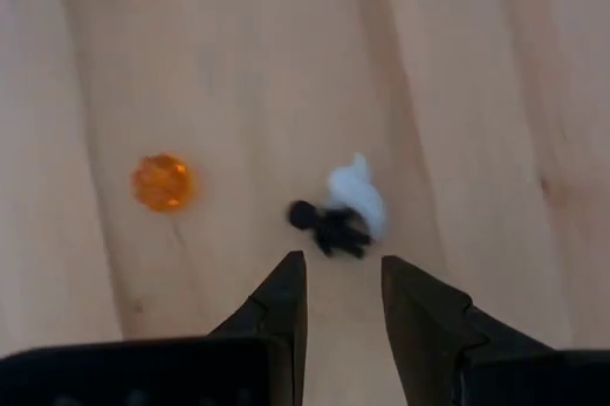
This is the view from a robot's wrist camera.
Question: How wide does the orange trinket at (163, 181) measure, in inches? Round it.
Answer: 1

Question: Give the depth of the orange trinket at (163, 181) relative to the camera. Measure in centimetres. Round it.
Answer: 15

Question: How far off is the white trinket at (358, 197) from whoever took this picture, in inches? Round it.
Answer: 6

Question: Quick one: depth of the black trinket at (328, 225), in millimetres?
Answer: 151

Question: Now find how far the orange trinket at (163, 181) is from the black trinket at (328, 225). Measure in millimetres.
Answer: 69

